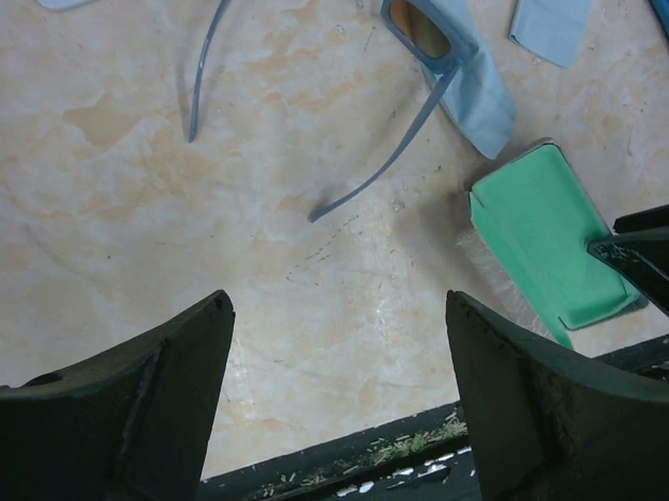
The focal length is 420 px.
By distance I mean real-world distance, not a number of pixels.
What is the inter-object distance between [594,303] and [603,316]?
12mm

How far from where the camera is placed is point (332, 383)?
0.305 meters

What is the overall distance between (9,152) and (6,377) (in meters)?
0.132

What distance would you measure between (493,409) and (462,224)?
240 mm

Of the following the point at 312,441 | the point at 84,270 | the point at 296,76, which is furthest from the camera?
the point at 312,441

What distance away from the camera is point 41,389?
66 mm

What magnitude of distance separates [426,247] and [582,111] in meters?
0.186

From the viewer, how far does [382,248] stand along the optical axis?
0.308 metres

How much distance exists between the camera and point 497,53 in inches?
12.72

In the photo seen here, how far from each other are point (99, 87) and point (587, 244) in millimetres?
355

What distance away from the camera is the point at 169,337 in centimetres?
10.1

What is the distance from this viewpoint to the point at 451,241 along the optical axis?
32.4 centimetres

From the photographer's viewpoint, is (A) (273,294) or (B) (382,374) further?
(B) (382,374)

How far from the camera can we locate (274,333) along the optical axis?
290mm

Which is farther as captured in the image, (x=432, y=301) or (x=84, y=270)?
(x=432, y=301)

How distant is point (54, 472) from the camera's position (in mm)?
61

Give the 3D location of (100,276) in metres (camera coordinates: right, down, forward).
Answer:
(-0.144, 0.016, 0.256)

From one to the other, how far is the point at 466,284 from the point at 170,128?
24.3cm

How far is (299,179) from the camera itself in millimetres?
287

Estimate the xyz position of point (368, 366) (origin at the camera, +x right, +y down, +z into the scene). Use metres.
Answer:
(0.026, 0.087, 0.313)

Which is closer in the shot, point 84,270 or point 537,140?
point 84,270

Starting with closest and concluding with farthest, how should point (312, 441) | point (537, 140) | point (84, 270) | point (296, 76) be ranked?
point (84, 270) < point (296, 76) < point (312, 441) < point (537, 140)

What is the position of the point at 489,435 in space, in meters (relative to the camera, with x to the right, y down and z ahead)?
(0.039, 0.047, 0.105)
